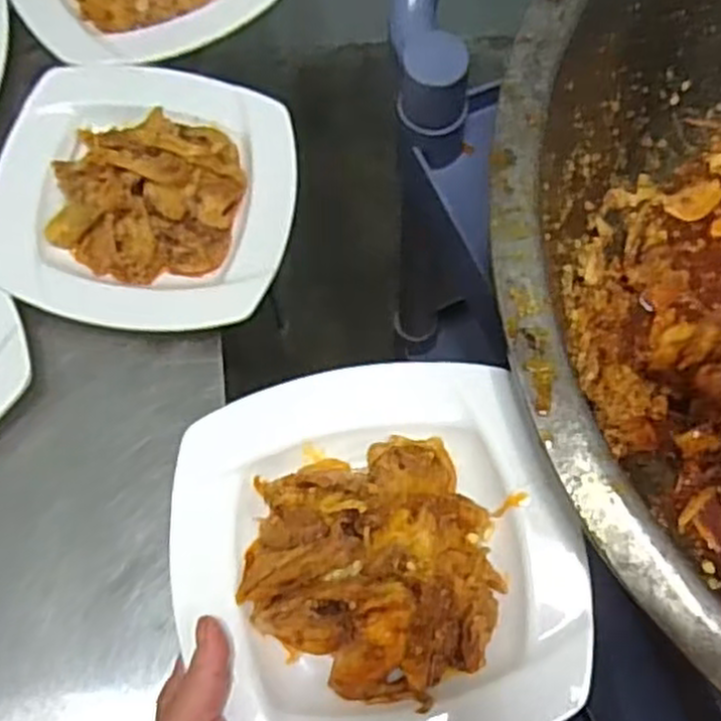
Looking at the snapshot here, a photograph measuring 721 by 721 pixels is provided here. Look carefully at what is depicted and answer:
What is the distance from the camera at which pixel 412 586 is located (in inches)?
13.77

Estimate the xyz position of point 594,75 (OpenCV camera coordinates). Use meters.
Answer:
(0.144, -0.169, 0.498)

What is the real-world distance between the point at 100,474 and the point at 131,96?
276 millimetres

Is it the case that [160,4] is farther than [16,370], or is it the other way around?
[160,4]

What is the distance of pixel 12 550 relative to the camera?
1.733 feet

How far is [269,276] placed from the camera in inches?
22.27

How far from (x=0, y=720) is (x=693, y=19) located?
2.089ft

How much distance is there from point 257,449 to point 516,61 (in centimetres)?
24.0

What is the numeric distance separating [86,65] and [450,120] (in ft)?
0.864

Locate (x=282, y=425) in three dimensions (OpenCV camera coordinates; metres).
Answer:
(-0.040, 0.037, 0.419)

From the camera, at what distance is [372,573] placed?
14.27 inches

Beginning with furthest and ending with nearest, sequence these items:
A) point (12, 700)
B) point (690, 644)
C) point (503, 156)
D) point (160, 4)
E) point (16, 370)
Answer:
point (160, 4)
point (16, 370)
point (12, 700)
point (503, 156)
point (690, 644)

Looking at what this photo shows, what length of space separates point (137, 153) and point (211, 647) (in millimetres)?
336

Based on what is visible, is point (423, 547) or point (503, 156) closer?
point (423, 547)

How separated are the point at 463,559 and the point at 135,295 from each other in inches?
12.60

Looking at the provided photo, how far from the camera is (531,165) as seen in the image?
408 millimetres

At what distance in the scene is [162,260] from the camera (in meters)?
0.577

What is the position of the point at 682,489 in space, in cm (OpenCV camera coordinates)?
(21.7, 8.8, 50.1)

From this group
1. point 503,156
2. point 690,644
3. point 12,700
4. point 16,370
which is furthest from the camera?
point 16,370

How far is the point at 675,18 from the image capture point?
53.7cm

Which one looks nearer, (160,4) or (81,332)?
(81,332)

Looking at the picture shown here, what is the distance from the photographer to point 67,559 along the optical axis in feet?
1.734

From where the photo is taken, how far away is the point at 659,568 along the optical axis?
1.101ft
